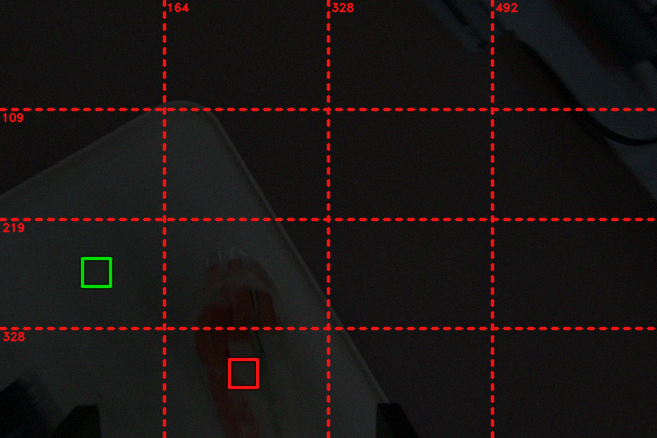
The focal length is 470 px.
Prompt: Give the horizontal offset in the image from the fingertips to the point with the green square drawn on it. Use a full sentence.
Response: Seen from the wrist camera, the point with the green square drawn on it is offset from the fingertips by 121 millimeters to the left.

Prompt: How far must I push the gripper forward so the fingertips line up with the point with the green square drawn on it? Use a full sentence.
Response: The axial distance from the jaws to the point with the green square drawn on it is 194 millimeters.

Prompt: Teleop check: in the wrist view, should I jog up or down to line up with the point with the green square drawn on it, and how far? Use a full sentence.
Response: According to the wrist camera, the point with the green square drawn on it sits relative to the claw's center line at 10 millimeters up.

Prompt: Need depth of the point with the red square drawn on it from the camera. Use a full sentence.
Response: The z-distance from the camera to the point with the red square drawn on it is 259 millimeters.

